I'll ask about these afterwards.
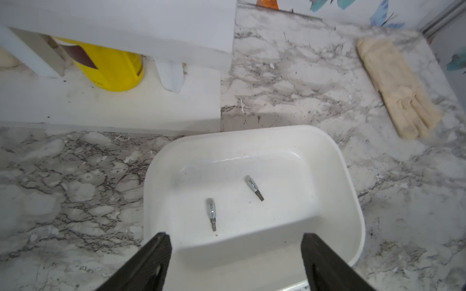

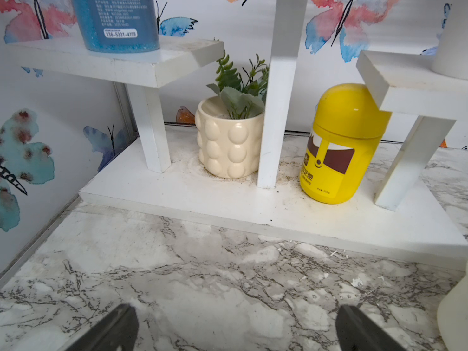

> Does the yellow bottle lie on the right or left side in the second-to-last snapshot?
left
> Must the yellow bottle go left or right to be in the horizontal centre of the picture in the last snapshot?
left
